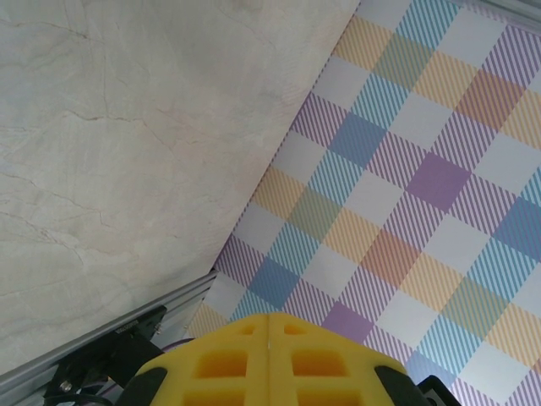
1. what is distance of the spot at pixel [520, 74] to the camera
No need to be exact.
61 cm.
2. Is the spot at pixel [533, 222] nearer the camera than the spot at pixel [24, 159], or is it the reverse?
The spot at pixel [24, 159] is nearer the lens.
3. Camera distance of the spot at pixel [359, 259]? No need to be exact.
The camera is 68 cm from the spot at pixel [359, 259].
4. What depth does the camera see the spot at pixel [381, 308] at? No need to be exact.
67 cm, roughly.
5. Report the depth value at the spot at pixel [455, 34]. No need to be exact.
64 cm, roughly.
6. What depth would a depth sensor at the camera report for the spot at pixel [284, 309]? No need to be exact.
Maybe 72 cm.
